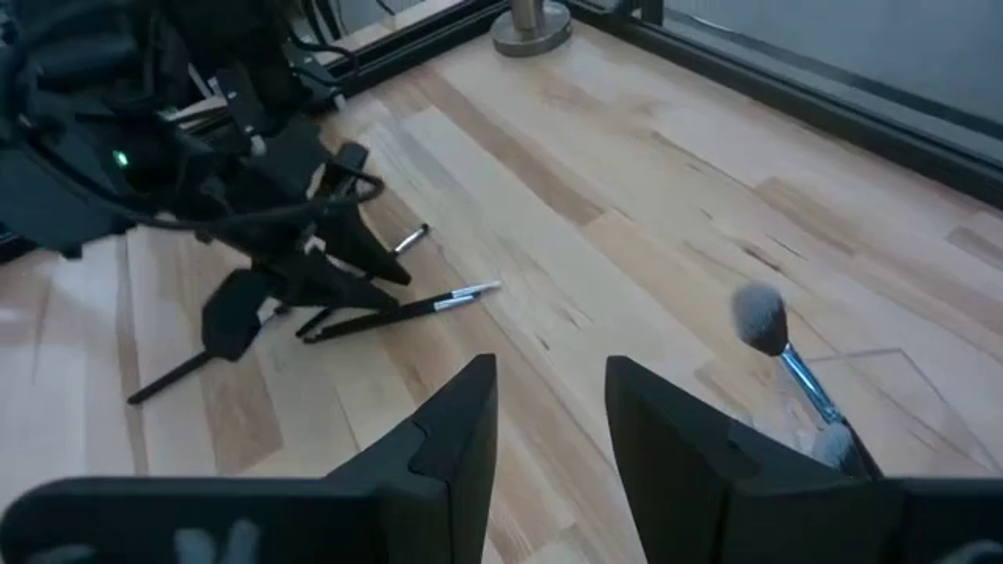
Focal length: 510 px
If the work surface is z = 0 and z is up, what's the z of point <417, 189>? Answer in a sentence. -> Its height is 0.0 in.
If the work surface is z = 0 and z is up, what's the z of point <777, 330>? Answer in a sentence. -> It's 4.4 in up.
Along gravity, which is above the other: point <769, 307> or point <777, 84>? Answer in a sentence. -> Point <769, 307> is higher.
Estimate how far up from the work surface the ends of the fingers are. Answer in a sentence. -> The tips are 7.6 in up.
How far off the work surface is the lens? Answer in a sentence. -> It's 11.4 in up.
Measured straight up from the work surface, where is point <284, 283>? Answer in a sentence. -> Its height is 2.4 in.
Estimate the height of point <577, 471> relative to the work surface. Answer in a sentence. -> Its height is 0.0 in.
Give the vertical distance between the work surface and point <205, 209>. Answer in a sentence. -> Its height is 4.7 in.
